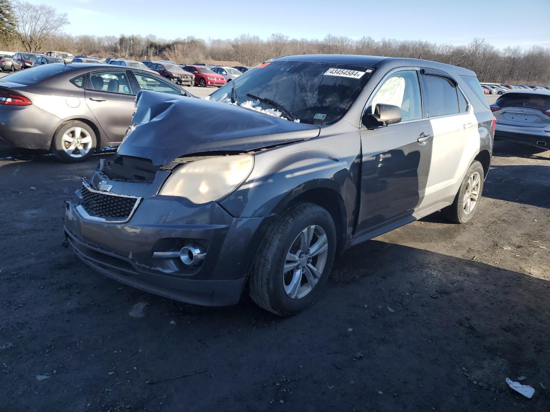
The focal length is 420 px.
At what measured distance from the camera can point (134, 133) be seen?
3080 mm

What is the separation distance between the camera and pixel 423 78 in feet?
13.8

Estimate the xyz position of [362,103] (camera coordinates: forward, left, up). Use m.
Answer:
(3.45, -0.71, 0.83)

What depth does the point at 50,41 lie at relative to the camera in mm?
69125

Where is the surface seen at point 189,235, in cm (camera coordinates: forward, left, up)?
(249, 50, -18)

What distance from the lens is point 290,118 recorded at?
3387mm

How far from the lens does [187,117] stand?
9.66 feet

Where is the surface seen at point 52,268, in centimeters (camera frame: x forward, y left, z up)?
(350, 184, -52)

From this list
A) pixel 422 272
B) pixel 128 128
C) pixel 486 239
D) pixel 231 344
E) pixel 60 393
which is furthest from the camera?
pixel 486 239

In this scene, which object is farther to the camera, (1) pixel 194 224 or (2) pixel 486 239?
(2) pixel 486 239

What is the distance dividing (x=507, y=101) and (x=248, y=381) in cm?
1072

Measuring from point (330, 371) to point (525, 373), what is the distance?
1250 millimetres

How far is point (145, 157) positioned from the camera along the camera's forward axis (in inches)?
111

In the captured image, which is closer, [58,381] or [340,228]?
[58,381]

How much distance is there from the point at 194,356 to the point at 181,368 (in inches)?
5.1

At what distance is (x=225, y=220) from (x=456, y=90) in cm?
358

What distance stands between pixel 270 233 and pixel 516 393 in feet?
5.72

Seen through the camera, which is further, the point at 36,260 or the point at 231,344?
the point at 36,260

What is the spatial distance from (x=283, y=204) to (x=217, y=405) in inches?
48.0

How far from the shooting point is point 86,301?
3076 millimetres

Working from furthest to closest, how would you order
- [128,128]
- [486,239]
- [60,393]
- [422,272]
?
[486,239]
[422,272]
[128,128]
[60,393]

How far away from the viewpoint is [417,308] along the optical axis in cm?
337

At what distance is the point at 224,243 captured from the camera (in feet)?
8.26
